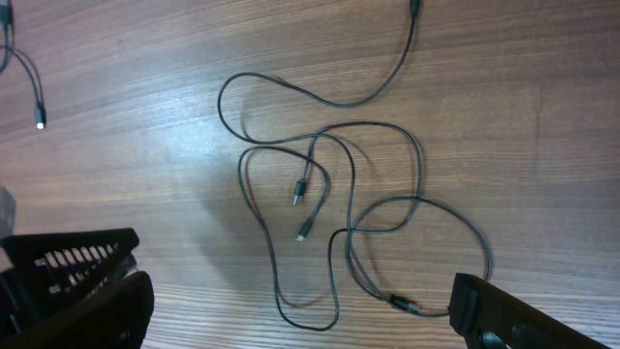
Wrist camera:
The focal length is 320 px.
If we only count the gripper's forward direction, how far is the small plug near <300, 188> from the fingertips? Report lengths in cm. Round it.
Around 27 centimetres to go.
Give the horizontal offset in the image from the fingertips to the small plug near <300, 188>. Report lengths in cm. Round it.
1 centimetre left.
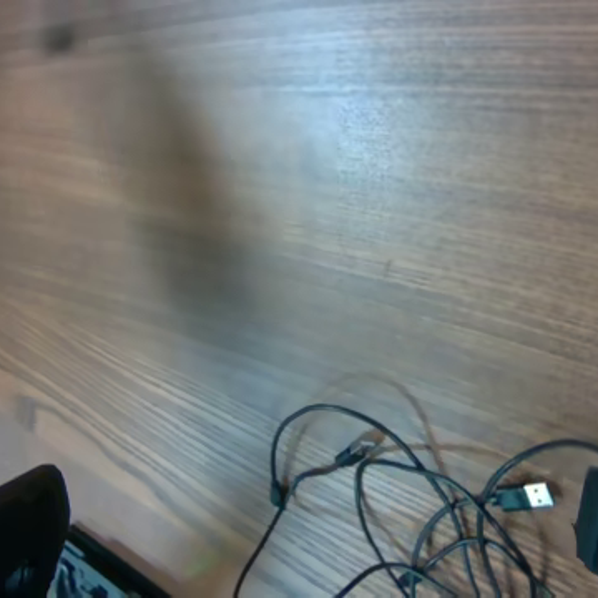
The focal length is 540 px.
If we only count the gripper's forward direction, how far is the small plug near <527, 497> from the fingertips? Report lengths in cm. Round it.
Around 15 centimetres to go.
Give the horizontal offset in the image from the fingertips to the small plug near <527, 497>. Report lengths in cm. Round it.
11 centimetres right.
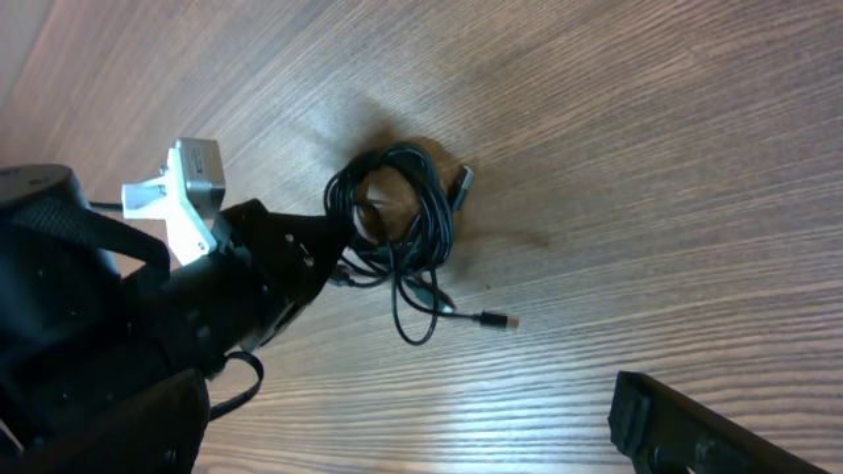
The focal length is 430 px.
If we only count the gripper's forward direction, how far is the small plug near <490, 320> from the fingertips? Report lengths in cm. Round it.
Around 19 centimetres to go.
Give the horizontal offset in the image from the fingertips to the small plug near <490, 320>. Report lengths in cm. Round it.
5 centimetres right.
